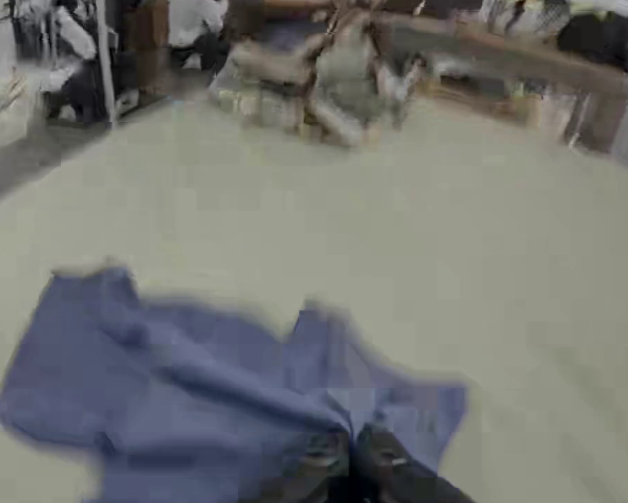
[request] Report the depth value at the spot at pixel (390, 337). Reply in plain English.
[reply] Looks like 319 millimetres.
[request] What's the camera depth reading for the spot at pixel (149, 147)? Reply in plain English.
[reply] Looks like 573 millimetres.
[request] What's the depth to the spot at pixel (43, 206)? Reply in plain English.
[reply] 444 millimetres or so.
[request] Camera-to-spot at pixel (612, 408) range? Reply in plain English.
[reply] It's roughly 257 millimetres from the lens.
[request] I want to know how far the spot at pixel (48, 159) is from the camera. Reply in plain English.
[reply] About 1883 millimetres from the camera.
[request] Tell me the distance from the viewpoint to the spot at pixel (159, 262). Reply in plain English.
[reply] The camera is 375 millimetres from the spot at pixel (159, 262).
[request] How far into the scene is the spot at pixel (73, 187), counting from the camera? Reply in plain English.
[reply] 479 millimetres, roughly.
